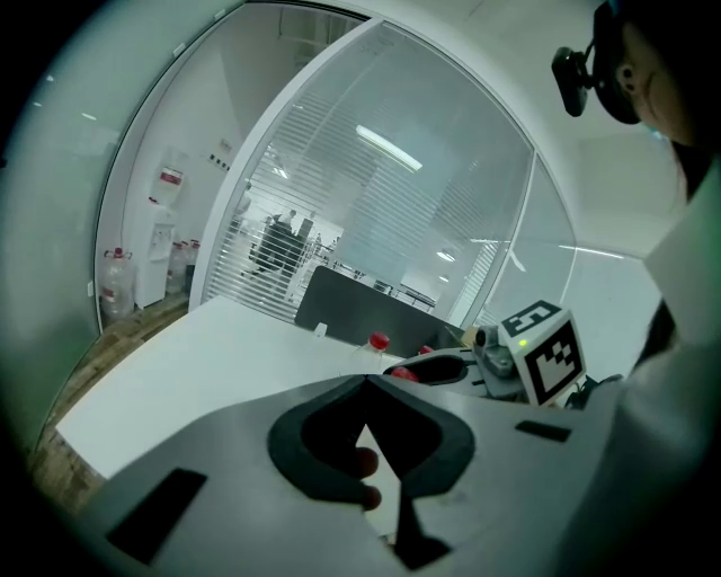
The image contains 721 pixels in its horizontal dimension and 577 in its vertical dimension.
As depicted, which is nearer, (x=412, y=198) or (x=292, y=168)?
(x=292, y=168)

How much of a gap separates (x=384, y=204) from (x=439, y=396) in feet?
2.23

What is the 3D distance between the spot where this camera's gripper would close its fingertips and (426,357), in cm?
11.7

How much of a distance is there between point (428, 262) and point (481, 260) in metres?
0.33

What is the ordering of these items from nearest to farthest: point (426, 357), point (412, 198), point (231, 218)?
point (426, 357) < point (231, 218) < point (412, 198)

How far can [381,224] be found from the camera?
650 millimetres

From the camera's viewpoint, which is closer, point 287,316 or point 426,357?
point 426,357

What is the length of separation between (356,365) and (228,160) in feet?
8.35

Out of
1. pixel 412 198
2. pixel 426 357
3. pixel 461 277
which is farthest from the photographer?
pixel 461 277

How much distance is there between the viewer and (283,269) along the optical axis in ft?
1.92

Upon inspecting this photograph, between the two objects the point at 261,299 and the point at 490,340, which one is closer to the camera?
the point at 490,340

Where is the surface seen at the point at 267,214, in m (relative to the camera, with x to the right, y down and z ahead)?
(-0.346, -0.265, 0.530)

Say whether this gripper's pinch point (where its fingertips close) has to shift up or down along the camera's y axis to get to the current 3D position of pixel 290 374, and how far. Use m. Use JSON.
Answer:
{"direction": "down", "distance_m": 0.162}

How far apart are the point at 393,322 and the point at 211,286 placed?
28.91 inches

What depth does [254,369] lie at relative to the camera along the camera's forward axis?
33.5 cm

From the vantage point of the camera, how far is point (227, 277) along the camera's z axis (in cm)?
53.1

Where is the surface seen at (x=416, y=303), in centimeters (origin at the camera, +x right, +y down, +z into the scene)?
(24.3, 7.0, 78.2)

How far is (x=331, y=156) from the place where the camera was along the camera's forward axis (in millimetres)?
524

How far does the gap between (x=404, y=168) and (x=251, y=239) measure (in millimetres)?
652

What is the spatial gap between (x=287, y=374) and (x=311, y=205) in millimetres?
549

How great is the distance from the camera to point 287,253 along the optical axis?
0.58m

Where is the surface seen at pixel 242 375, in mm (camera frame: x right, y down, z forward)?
(-266, 190, 301)

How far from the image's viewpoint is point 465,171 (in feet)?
2.12

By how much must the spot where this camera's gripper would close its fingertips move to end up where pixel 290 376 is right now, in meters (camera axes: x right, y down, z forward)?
(-0.192, 0.164, 0.263)

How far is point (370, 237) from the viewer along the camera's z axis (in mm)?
655

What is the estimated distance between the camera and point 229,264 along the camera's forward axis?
1.724 ft

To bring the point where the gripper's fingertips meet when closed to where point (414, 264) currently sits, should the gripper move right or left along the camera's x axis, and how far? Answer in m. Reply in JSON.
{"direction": "right", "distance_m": 0.209}
